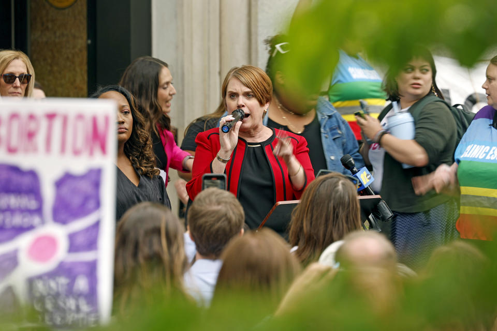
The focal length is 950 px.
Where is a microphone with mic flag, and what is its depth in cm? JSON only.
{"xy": [367, 190], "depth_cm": 355.7}
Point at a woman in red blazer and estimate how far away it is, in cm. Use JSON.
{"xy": [251, 151], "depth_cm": 359.6}
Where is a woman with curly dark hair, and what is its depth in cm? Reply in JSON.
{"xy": [133, 154], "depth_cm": 360.1}
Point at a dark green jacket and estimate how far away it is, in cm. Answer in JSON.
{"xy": [437, 152], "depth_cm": 350.6}
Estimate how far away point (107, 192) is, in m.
1.907
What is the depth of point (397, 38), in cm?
157.0
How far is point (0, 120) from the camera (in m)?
1.866
